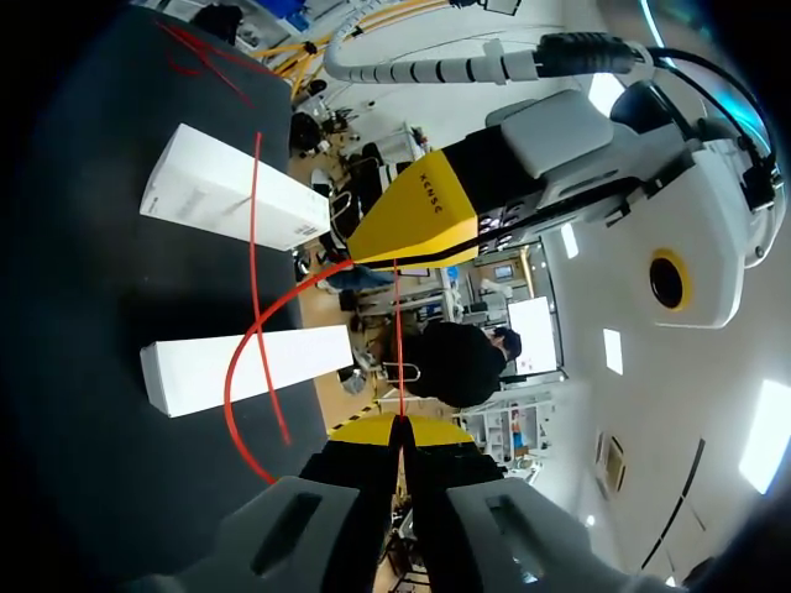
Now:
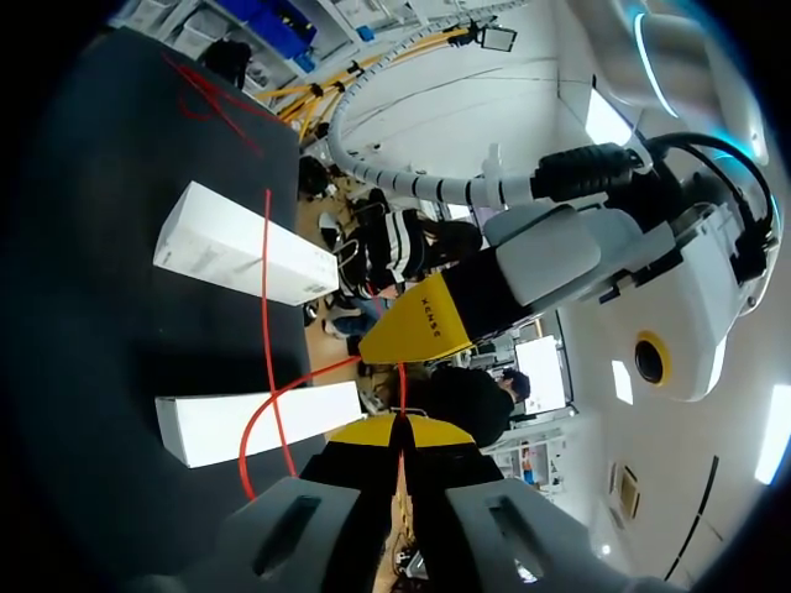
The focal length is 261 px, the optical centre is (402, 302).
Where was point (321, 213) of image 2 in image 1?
[314, 169]
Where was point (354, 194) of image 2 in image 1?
[347, 150]
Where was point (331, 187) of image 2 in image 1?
[324, 143]
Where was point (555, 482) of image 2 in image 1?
[543, 446]
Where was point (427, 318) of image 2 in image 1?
[426, 193]
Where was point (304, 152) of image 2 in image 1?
[297, 109]
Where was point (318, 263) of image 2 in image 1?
[308, 204]
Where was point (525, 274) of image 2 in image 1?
[535, 144]
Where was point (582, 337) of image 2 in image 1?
[575, 301]
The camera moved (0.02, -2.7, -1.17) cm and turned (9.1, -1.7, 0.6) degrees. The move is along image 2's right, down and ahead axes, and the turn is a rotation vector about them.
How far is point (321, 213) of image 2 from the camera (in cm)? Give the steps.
In image 1: (314, 169)
Lens distortion: too large to triangulate
Depth ≈ 203.0 cm
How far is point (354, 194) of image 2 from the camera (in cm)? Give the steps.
In image 1: (347, 150)
Lens distortion: too large to triangulate
Depth ≈ 251.0 cm
